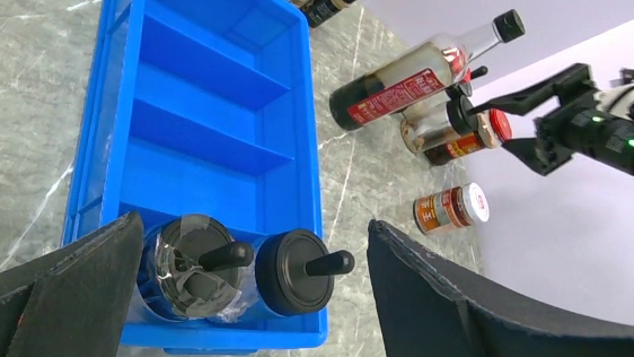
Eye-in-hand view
is the jar at (447, 210) over 100 mm wide
Write 1 for yes and 0 for no.
0
How long is the jar at (447, 210) in reality? Answer in a sentence.
Judging from the image, the jar at (447, 210) is about 107 mm long.
How much distance lies between the black cap at (510, 25) and the blue tray at (226, 106), point to point? Answer in a sentence.
From the black cap at (510, 25) to the blue tray at (226, 106) it is 325 mm.
At what distance from the camera does the blue tray appear? Answer in a sentence.
The camera is separated from the blue tray by 478 mm.
